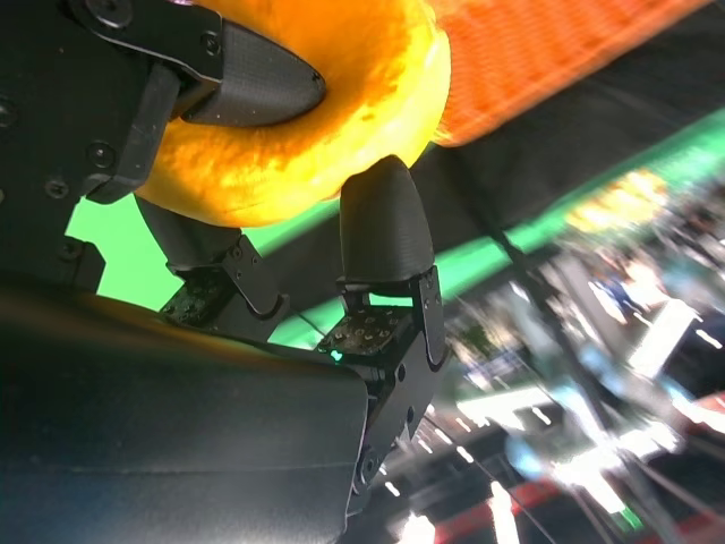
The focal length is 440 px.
I need the depth offset of the spot at pixel (x=666, y=136) relative to the spot at pixel (x=269, y=444), please. I need it in m. Return JSON.

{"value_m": 0.700}

which is nearer, the spot at pixel (x=545, y=33) or the spot at pixel (x=683, y=138)
Return JSON.

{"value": "spot at pixel (x=545, y=33)"}

Which is farther out, the spot at pixel (x=513, y=397) or the spot at pixel (x=530, y=121)? Return JSON.

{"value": "spot at pixel (x=513, y=397)"}

Let me know the depth of the spot at pixel (x=674, y=402). I need it in m. Return JSON.

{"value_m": 1.383}

